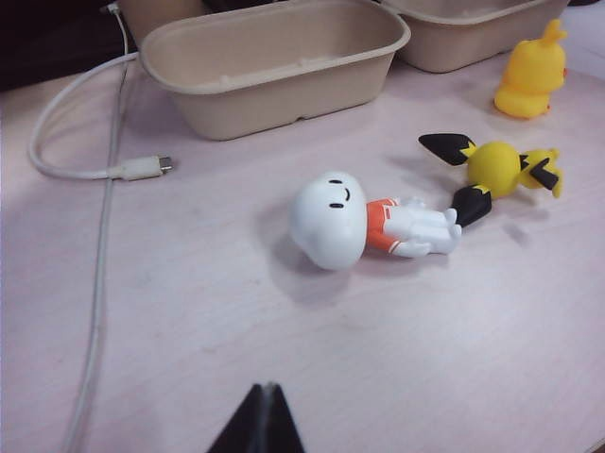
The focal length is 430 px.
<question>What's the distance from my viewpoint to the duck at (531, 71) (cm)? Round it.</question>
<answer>29 cm.</answer>
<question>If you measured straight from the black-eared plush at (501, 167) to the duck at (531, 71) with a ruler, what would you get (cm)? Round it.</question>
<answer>10 cm.</answer>
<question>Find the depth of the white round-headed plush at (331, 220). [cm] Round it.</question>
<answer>20 cm.</answer>
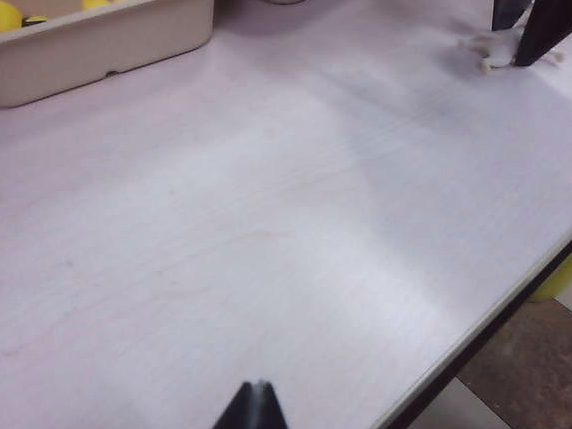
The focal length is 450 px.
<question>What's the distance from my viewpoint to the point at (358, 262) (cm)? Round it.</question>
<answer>19 cm.</answer>
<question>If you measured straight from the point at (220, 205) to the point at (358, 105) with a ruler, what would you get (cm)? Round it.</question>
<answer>10 cm.</answer>
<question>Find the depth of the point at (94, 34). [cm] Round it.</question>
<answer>26 cm.</answer>
